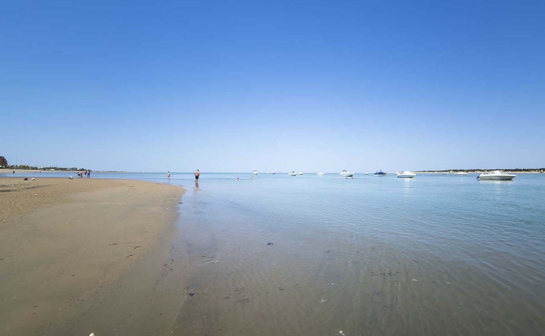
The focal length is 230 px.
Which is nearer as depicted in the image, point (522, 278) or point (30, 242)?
point (522, 278)

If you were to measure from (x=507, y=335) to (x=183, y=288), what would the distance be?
19.7 ft

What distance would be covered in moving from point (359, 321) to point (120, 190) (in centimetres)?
2910

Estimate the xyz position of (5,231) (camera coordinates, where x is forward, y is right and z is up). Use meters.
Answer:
(8.31, -9.62, -2.30)

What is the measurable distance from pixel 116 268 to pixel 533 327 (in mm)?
8700

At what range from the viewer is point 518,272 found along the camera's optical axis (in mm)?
6238

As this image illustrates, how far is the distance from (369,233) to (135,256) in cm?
897

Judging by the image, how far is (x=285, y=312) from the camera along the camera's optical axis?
4340mm

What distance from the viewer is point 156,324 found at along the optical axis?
12.5ft

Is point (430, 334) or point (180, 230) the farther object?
point (180, 230)

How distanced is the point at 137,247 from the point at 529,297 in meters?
10.2

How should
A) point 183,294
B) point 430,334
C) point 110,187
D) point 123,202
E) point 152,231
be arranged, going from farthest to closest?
point 110,187
point 123,202
point 152,231
point 183,294
point 430,334

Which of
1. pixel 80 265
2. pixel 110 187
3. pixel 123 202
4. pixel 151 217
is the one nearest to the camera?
pixel 80 265

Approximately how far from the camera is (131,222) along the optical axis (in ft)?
35.1

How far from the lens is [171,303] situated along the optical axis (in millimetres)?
4418

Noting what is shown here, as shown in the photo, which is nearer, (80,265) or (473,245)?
(80,265)

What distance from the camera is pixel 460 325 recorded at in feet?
13.3

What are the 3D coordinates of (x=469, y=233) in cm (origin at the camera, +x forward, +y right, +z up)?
(1017, 871, -290)

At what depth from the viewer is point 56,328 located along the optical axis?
3576 millimetres

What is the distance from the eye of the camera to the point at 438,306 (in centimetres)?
465

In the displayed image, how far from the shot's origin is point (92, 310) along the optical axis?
410cm

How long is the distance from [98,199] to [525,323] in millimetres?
22656

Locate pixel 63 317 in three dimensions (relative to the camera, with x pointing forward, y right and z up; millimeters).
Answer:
(3854, -3496, -2502)
